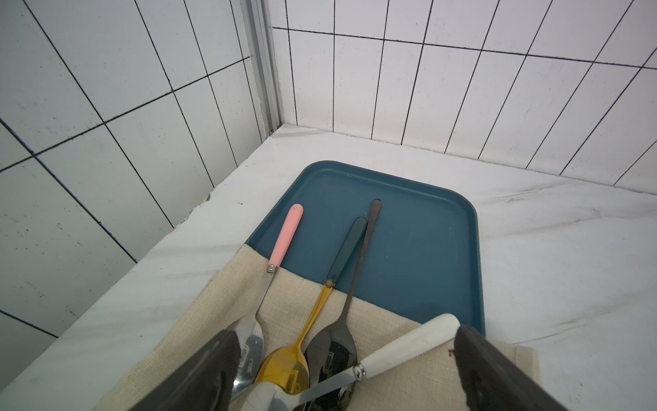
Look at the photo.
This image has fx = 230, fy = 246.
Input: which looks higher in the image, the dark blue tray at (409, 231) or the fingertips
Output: the dark blue tray at (409, 231)
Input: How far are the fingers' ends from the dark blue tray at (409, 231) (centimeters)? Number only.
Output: 20.3
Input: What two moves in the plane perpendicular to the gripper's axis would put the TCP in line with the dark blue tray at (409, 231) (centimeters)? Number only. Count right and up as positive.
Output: (8.6, -6.3)
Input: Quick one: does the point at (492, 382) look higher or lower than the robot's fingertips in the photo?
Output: lower
